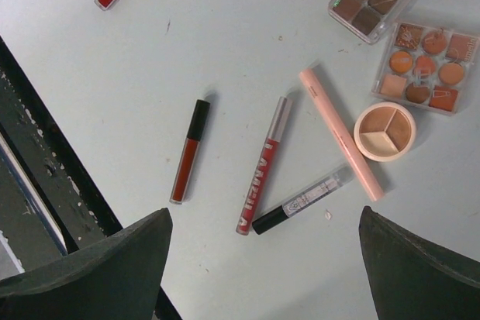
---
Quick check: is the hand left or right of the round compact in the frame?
left
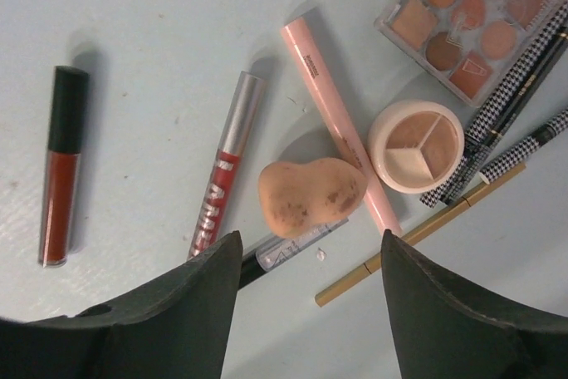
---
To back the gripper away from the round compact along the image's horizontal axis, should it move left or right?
left
